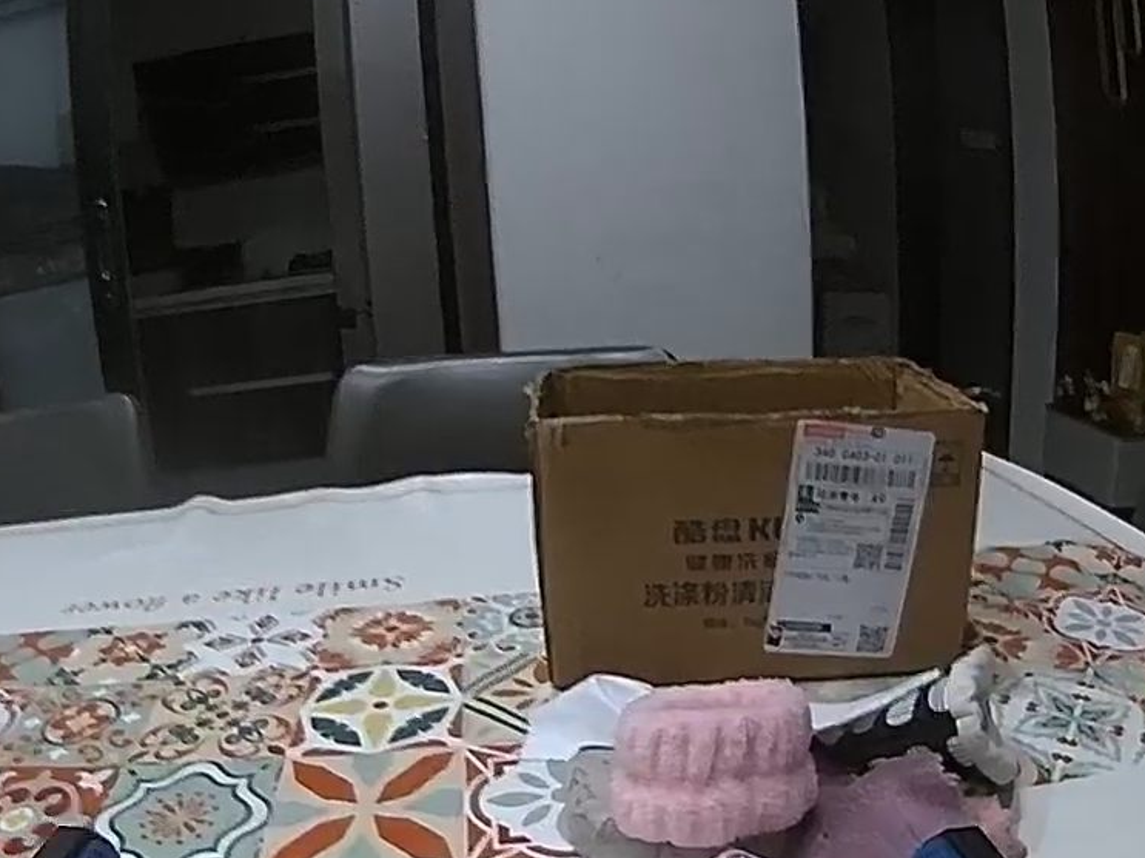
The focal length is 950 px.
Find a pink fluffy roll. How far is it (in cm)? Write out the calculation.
Position in the image: (711, 766)
Edge pixels: (612, 776), (811, 755)
Span in the image = sqrt((811 - 612)**2 + (776 - 755)**2) = 200 px
True span ~ 7.5 cm
Depth = focal length * true span / span in the image = 950 * 7.5 / 200 = 35.6 cm
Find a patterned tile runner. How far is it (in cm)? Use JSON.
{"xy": [342, 738], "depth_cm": 48.0}
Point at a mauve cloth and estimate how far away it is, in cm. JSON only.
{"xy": [865, 827], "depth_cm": 33.6}
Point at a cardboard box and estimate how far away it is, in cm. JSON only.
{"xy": [728, 515], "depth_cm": 46.0}
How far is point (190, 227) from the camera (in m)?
3.595
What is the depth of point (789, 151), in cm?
155.8
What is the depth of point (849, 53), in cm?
333.7
